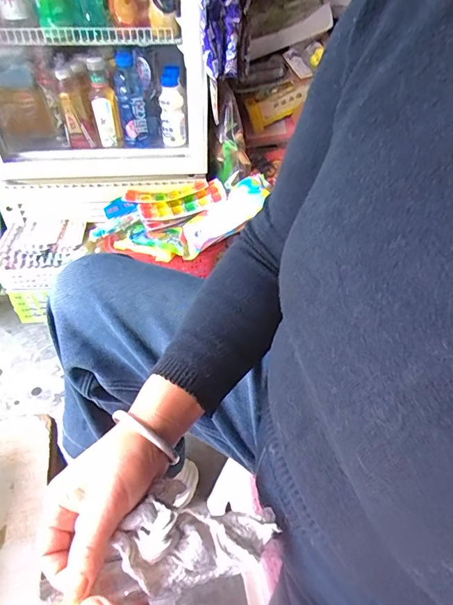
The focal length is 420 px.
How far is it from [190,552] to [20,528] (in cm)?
15.2

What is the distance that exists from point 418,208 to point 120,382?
15.41 inches

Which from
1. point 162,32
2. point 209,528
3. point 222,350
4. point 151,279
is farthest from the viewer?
point 162,32

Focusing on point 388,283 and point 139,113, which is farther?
point 139,113

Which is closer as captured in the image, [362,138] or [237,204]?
[362,138]

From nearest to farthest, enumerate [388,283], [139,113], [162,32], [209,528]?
[388,283]
[209,528]
[162,32]
[139,113]

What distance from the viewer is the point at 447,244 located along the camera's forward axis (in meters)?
0.163

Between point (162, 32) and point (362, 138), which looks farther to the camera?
point (162, 32)

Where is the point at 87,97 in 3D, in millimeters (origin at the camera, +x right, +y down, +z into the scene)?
(-312, -462, 936)

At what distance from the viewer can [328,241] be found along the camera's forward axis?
0.215 meters

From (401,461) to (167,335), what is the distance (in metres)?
0.330

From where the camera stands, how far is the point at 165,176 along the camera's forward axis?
1037mm

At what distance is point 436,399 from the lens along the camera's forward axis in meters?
0.155

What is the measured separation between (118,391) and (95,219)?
0.689 m

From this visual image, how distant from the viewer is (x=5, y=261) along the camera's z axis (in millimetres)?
939

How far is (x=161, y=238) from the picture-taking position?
0.952m

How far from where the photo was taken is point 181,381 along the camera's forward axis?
330mm

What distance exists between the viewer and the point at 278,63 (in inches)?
41.35

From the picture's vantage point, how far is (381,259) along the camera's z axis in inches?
7.38

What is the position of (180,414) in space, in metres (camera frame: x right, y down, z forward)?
(-0.036, 0.088, 0.329)

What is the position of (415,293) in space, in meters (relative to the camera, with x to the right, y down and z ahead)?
(0.078, -0.004, 0.171)

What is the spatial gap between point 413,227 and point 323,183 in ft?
0.243

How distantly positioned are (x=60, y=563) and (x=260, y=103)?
1073mm
